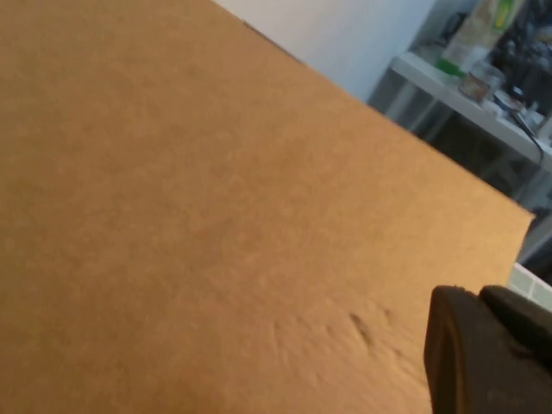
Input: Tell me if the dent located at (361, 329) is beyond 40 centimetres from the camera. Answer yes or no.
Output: no
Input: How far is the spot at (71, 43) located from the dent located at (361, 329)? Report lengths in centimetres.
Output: roughly 19.2 centimetres
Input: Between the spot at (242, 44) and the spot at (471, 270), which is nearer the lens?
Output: It's the spot at (471, 270).
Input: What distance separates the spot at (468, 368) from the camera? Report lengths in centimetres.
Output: The depth is 8.0 centimetres.
